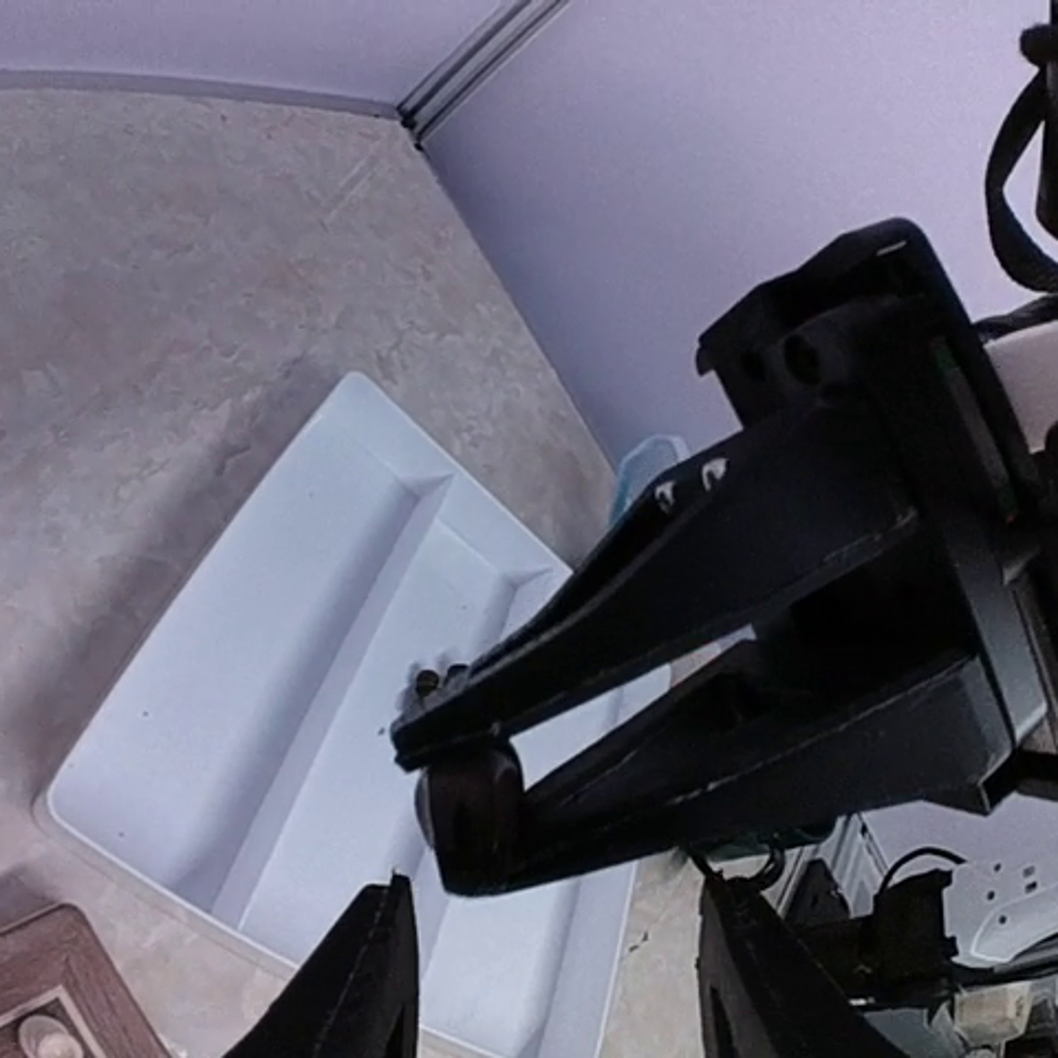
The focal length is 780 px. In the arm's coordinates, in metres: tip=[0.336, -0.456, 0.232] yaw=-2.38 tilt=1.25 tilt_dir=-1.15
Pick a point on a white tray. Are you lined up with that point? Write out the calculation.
White tray: at (232, 781)
Where the gripper would land if lowered vertically: (113, 948)
Error right in the image ≈ 0.036 m
Error up in the image ≈ 0.076 m
Image right, in the arm's axes = (cos(yaw), sin(yaw)) = (cos(-2.38), sin(-2.38)) = (-0.724, -0.690)
Image up, in the arm's axes = (-sin(yaw), cos(yaw)) = (0.690, -0.724)
Move = error right · image right + error up · image up = 0.036 · (-0.724, -0.690) + 0.076 · (0.690, -0.724) = (0.026, -0.080) m
Goal = tip + move = (0.336, -0.456) + (0.026, -0.080) = (0.362, -0.536) m
Distance to move = √(0.026² + (-0.080)²) = 0.084 m
Lined up (within 0.02 m)? 0.084 ≥ 0.02, so no
